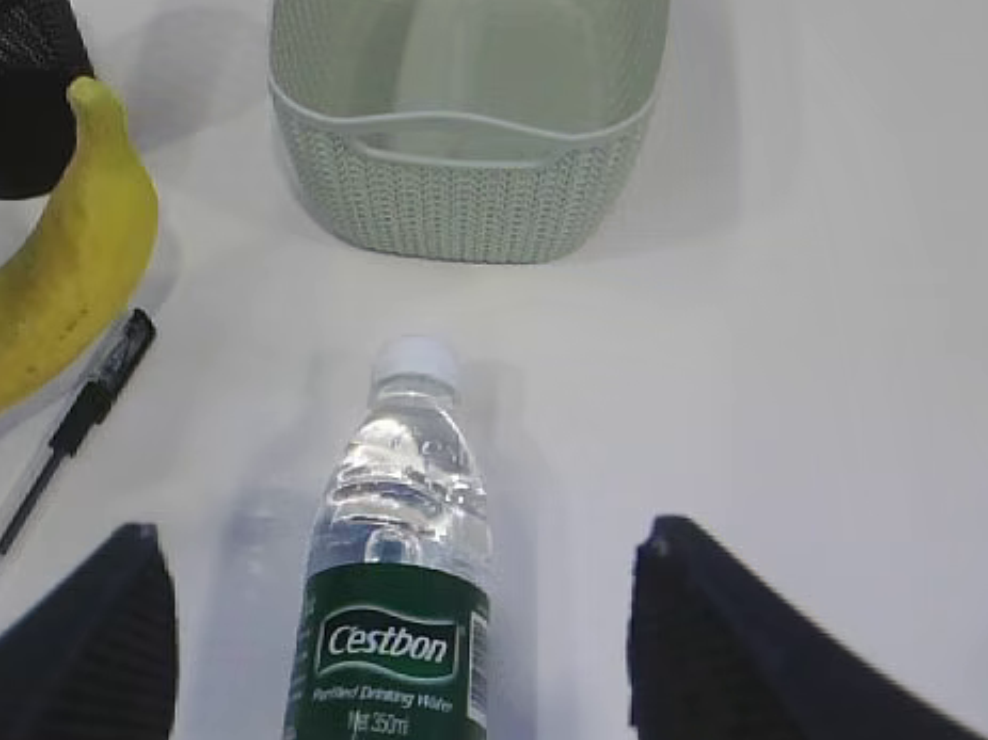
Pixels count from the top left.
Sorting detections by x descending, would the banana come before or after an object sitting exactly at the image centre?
After.
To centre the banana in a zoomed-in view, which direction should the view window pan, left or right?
Left.
